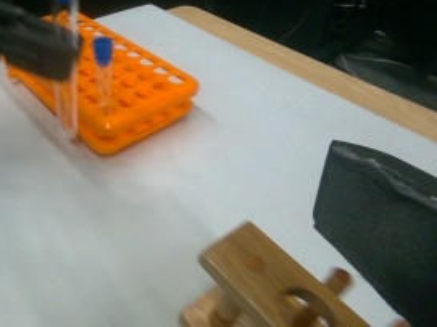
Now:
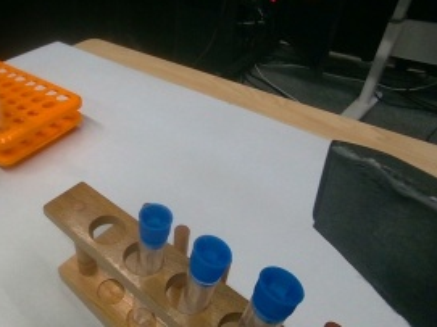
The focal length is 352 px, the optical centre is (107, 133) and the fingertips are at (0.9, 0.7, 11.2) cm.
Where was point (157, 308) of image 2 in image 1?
out of view
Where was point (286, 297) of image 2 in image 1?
out of view
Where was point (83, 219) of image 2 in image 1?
[264, 288]
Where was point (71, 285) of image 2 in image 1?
out of view
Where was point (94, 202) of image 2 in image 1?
[274, 260]
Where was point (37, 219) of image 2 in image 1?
[143, 232]
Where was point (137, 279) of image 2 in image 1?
out of view
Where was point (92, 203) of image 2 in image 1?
[272, 262]
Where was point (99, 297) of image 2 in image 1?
out of view
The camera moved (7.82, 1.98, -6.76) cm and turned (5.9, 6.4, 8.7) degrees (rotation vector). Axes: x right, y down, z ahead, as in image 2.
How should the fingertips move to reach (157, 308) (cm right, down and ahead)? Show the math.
In image 1: out of view, so can't triangulate
Depth by eye: about 17.3 cm
Right of the camera = (x - centre x) * depth / focal length = (157 - 107) * 17.3 / 352 = 2.5 cm
Down from the camera = (y - centre y) * depth / focal length = (308 - 133) * 17.3 / 352 = 8.6 cm
Offset = (right, down, depth) - fingertips = (2.5, 8.6, 17.3) - (0.9, 0.7, 11.2) = (1.6, 7.9, 6.1) cm
Between the fingers? no
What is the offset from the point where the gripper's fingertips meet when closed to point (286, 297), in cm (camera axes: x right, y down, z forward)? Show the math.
In image 1: out of view, so can't triangulate
Depth by eye: about 13.5 cm
Right of the camera = (x - centre x) * depth / focal length = (286 - 107) * 13.5 / 352 = 6.9 cm
Down from the camera = (y - centre y) * depth / focal length = (297 - 133) * 13.5 / 352 = 6.3 cm
Offset = (right, down, depth) - fingertips = (6.9, 6.3, 13.5) - (0.9, 0.7, 11.2) = (6.0, 5.6, 2.3) cm
Between the fingers? no
